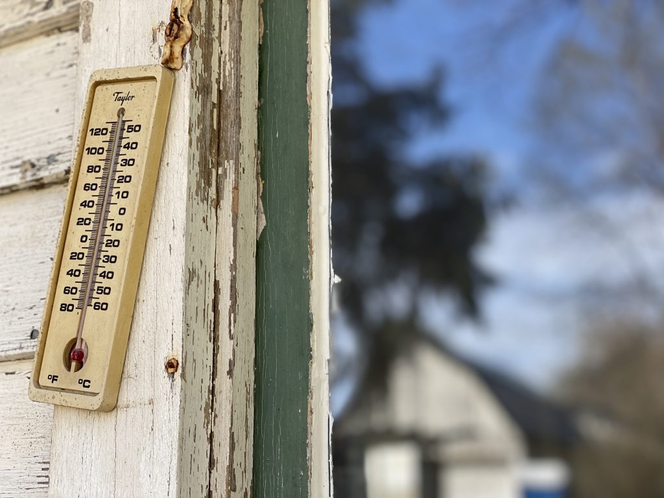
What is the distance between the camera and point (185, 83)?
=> It's roughly 25.2 inches from the lens.
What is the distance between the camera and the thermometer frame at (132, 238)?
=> It's roughly 24.4 inches from the lens.
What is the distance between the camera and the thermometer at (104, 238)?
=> It's roughly 24.7 inches from the lens.
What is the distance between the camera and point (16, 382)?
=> It's roughly 27.4 inches from the lens.
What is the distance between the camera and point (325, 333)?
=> It's roughly 26.2 inches from the lens.
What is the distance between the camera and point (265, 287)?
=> It's roughly 26.5 inches from the lens.
